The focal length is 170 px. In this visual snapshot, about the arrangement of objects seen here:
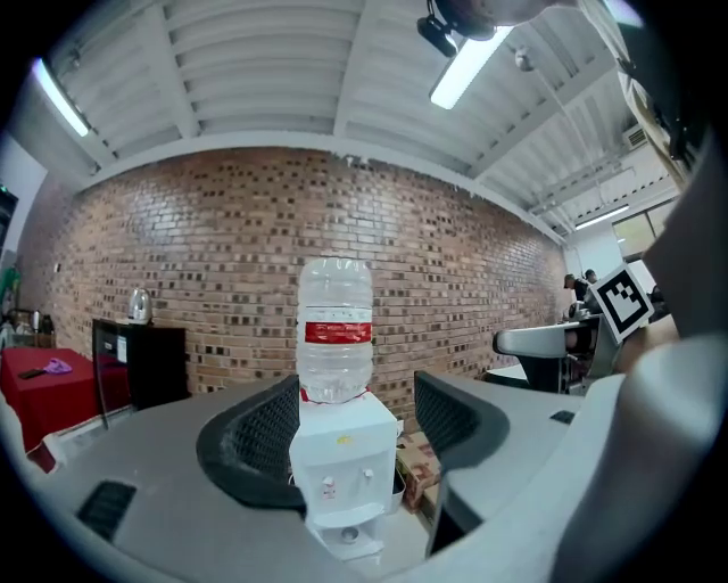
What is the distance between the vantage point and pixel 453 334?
123.0cm

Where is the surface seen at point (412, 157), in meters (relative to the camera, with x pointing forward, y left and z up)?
(1.462, -0.501, 1.355)

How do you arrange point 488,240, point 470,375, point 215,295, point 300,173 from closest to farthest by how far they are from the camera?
point 215,295 < point 300,173 < point 470,375 < point 488,240

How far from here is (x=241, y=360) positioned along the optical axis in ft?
2.66

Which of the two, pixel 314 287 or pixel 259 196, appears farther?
pixel 259 196

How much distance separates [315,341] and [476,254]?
5.416 feet

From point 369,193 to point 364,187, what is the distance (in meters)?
0.06

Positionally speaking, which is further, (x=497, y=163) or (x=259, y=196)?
(x=497, y=163)

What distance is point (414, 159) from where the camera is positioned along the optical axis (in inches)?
57.60

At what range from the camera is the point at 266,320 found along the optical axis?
89.1 centimetres

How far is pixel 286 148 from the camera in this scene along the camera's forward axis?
3.588 feet

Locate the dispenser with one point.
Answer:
(342, 457)

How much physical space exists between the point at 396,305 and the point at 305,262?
2.117ft

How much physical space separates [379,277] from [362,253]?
19.5 centimetres

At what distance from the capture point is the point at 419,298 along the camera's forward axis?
1186 millimetres

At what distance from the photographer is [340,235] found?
109.8 centimetres

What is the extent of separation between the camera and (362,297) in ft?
1.65

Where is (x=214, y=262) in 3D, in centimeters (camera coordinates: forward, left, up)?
(84.3, 90.1, 16.9)
